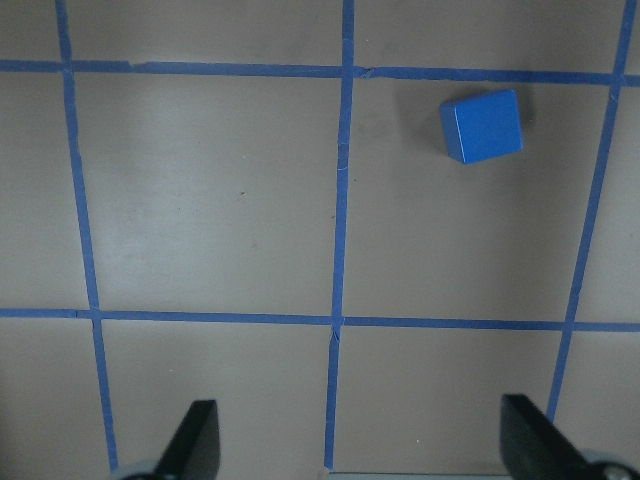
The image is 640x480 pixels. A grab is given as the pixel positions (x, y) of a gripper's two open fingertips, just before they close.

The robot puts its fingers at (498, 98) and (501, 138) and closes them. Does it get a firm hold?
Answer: No

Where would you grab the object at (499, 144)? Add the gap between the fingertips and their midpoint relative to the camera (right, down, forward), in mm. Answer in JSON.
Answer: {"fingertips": [[475, 174], [484, 71]], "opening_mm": 86, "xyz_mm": [135, -98, 397]}

